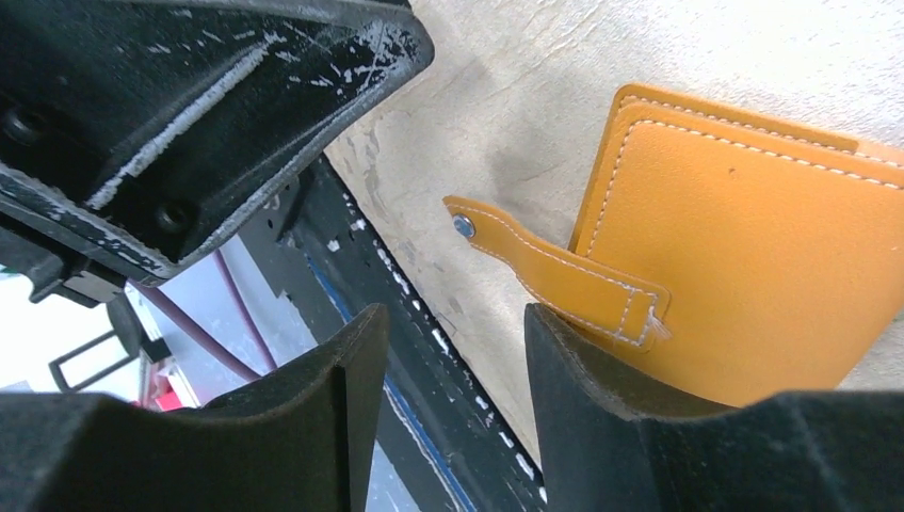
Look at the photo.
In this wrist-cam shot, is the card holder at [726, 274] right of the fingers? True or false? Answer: True
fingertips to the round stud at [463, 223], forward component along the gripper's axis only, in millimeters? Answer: 30
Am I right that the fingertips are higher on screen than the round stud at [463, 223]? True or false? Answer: False
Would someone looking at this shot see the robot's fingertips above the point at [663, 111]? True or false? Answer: False
